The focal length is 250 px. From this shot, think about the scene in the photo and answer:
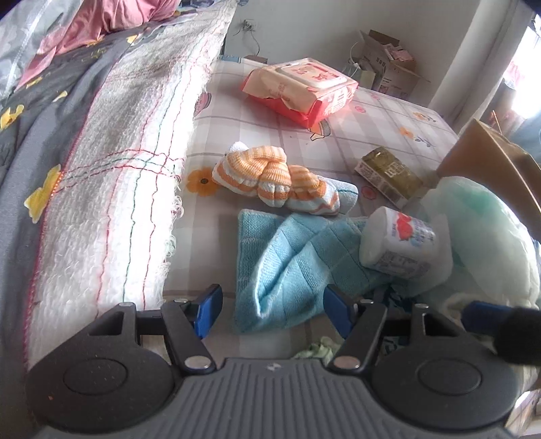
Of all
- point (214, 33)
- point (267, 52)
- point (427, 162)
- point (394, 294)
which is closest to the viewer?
point (394, 294)

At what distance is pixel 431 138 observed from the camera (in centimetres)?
41.2

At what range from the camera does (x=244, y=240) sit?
188 mm

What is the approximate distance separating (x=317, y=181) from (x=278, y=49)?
177.7cm

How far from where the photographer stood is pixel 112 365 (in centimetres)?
5.0

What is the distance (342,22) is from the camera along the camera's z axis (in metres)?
1.275

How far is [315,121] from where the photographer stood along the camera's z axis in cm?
31.6

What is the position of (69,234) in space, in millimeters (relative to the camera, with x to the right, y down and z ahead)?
(-124, 3, 115)

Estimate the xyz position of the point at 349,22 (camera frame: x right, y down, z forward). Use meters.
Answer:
(0.543, -1.473, 1.273)

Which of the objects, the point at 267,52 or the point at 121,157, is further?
the point at 267,52

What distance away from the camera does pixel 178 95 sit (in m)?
0.226

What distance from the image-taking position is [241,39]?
1376 millimetres

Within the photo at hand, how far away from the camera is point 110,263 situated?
0.113m

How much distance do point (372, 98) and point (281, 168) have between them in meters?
0.390

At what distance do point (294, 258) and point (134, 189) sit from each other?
0.116m

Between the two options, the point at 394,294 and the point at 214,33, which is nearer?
the point at 394,294

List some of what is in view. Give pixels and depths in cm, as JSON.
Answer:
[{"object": "yogurt bottle", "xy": [399, 243], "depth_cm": 16.7}, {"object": "wipes pack", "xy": [301, 88], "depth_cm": 29.0}, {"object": "green carton", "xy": [389, 176], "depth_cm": 25.9}, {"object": "striped knotted cloth", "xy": [281, 179], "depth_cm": 20.0}, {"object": "blue towel", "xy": [287, 267], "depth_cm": 16.4}]
